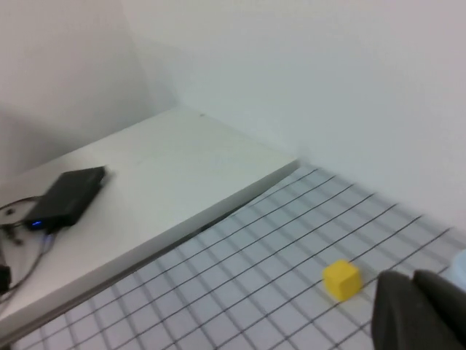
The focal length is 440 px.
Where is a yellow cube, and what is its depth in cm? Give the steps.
Pixel: (341, 279)
Opposite edges: (326, 289), (359, 270)
Size in the image = √((359 − 326)² + (289 − 270)²) = 38 px
True size ≈ 5.3 cm
Depth = focal length × true size / size in the image = 440 × 5.3 / 38 = 61.4 cm
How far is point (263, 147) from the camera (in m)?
1.071
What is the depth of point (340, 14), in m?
0.681
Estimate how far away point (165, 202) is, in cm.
95.7
